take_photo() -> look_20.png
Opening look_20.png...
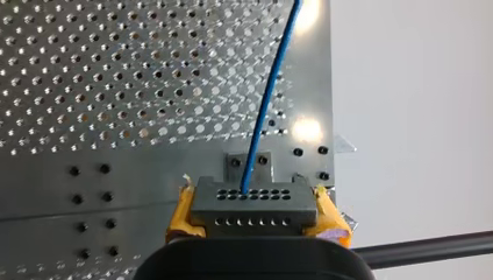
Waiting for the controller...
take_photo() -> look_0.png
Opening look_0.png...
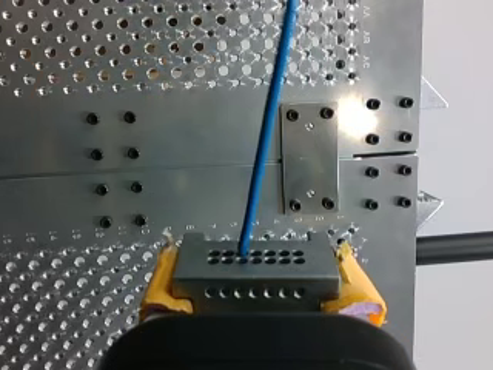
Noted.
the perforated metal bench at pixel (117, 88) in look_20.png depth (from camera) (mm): 368
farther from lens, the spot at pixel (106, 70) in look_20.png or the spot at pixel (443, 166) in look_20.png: spot at pixel (443, 166) in look_20.png
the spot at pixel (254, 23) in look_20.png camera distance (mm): 380
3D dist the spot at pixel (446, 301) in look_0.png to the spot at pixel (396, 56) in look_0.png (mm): 259
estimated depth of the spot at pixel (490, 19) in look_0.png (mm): 424
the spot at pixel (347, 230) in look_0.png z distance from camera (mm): 432
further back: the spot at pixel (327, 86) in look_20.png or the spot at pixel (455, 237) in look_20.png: spot at pixel (455, 237) in look_20.png
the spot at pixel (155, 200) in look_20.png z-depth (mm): 385
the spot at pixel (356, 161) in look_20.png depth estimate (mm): 438
